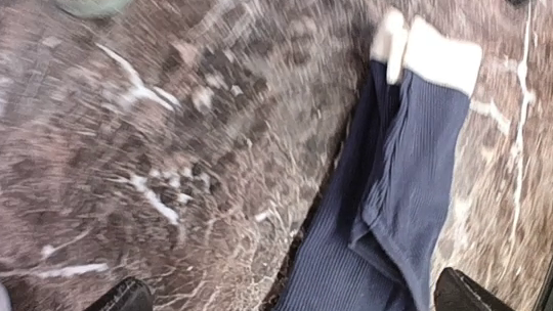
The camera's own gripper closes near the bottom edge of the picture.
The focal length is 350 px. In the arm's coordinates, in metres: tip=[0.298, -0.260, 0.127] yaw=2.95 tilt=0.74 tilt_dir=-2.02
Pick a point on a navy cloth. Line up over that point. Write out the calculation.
Navy cloth: at (354, 298)
Where the gripper would land: (251, 256)
Offset right in the image ≈ 0.063 m
Offset up in the image ≈ -0.030 m
Image right, in the arm's axes = (cos(yaw), sin(yaw)) = (cos(2.95), sin(2.95)) = (-0.982, 0.190)
Image up, in the arm's axes = (-sin(yaw), cos(yaw)) = (-0.190, -0.982)
Move = offset right × image right + offset up × image up = 0.063 × (-0.982, 0.190) + (-0.030) × (-0.190, -0.982) = (-0.056, 0.041) m
Goal = tip + move = (0.298, -0.260) + (-0.056, 0.041) = (0.242, -0.219) m
Distance to move = √((-0.056)² + 0.041²) = 0.069 m
Lined up already (within 0.02 m)? 0.069 ≥ 0.02, so no
